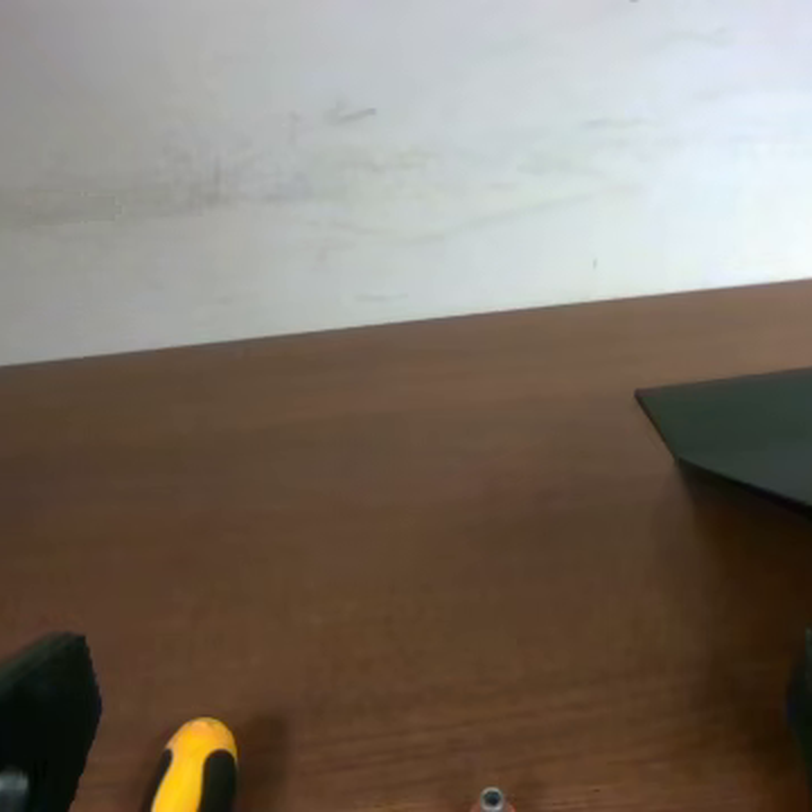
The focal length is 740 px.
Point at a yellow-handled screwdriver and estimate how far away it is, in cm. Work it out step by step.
Position in the image: (195, 765)
Opposite edges: (163, 764), (235, 764)
Span in the image = 235 − 163 = 72 px
Real span ≈ 2.3 cm
Distance from the camera = focal length × real span / span in the image = 740 × 2.3 / 72 = 23.6 cm
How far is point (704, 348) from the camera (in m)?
0.543
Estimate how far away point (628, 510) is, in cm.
38.7
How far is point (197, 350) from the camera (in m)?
0.624
